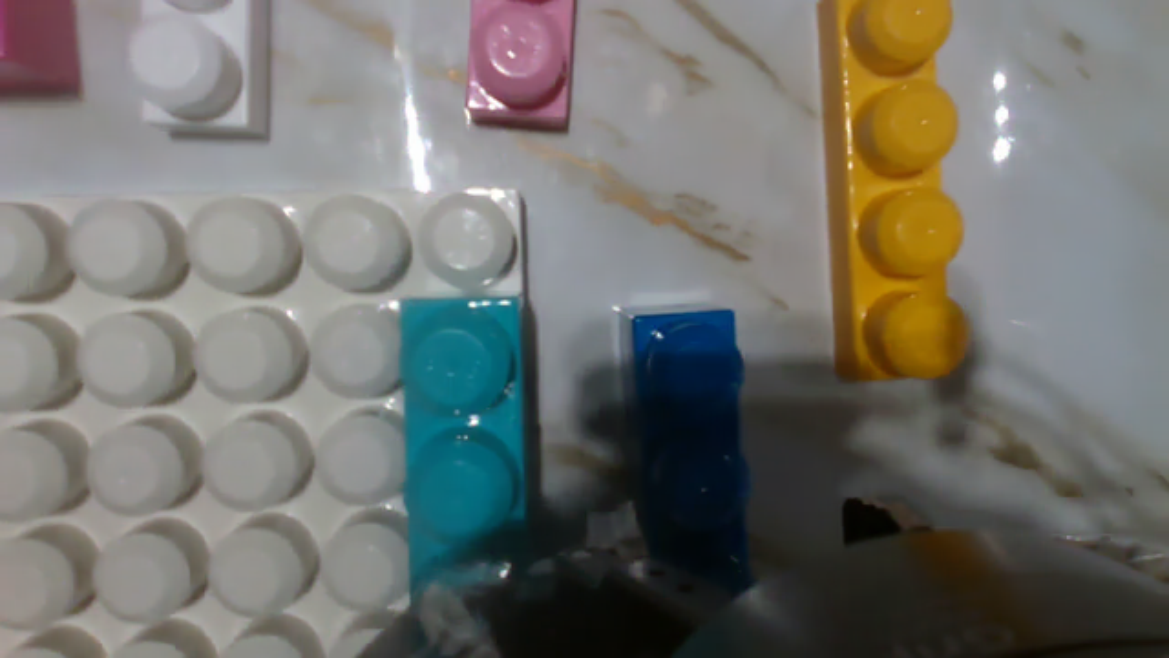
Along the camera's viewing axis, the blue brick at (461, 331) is 21.4 centimetres out.
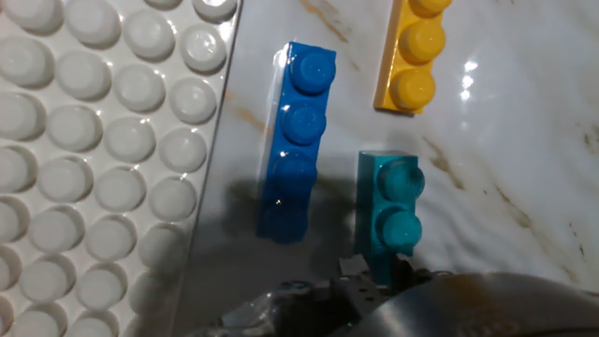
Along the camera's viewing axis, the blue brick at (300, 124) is 25.2 centimetres out.
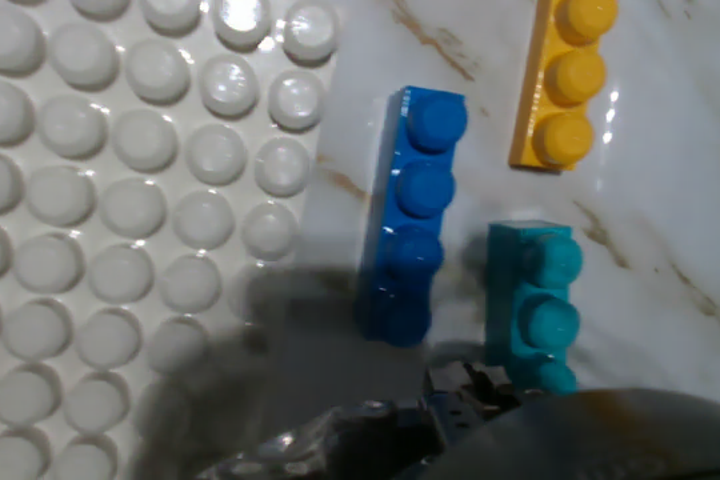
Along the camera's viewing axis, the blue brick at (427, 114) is 27.2 centimetres out.
